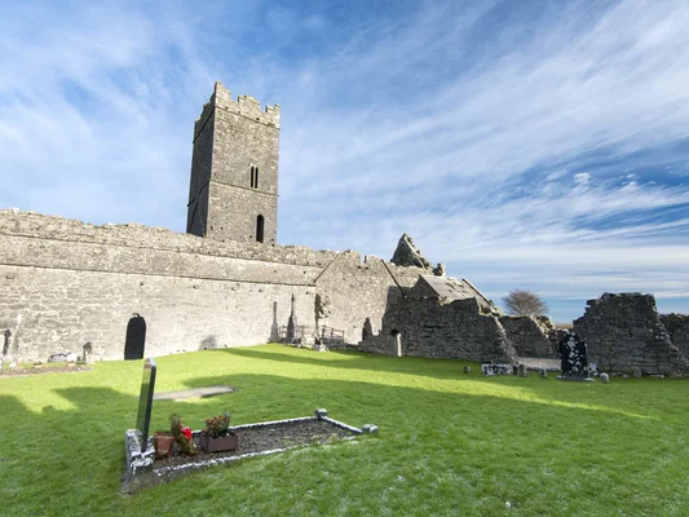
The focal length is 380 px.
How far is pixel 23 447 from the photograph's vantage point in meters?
6.38

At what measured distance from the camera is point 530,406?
30.6ft

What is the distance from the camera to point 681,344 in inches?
676

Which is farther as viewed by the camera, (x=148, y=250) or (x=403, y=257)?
(x=403, y=257)

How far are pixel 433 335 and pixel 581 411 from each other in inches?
427

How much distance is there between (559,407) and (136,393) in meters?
11.2

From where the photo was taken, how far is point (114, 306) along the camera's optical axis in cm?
1860

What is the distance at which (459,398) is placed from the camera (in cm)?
1015

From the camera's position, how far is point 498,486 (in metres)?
5.01

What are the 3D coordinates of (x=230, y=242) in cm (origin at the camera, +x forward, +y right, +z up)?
(2361, -722, 102)

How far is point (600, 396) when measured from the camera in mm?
10549

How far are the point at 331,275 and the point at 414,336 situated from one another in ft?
30.8

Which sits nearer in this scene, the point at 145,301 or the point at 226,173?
the point at 145,301

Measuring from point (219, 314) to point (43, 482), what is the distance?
56.4 feet

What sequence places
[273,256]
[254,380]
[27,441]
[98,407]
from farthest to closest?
[273,256] → [254,380] → [98,407] → [27,441]

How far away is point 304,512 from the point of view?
4460 millimetres

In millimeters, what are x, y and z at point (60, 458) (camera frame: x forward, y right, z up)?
(5988, -4661, -3271)

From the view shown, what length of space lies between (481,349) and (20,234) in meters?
21.7

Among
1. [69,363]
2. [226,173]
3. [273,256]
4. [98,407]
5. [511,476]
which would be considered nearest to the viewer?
[511,476]

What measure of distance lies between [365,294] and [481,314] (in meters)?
13.0

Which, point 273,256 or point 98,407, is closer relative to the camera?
point 98,407

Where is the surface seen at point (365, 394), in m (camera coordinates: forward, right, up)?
(10.49, 0.56, -3.77)

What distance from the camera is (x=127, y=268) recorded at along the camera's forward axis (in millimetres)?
19207
